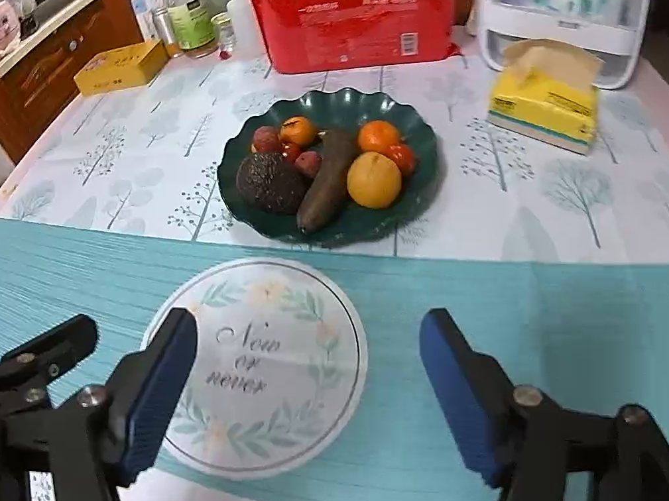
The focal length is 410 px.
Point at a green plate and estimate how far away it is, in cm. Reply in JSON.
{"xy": [348, 109], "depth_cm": 50.1}
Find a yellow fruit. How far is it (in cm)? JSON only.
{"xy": [374, 177], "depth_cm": 36.5}
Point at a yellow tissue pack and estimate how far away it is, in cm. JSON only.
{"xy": [544, 97], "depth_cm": 39.7}
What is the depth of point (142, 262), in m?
0.408
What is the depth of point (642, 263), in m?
0.296
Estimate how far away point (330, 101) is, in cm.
51.1
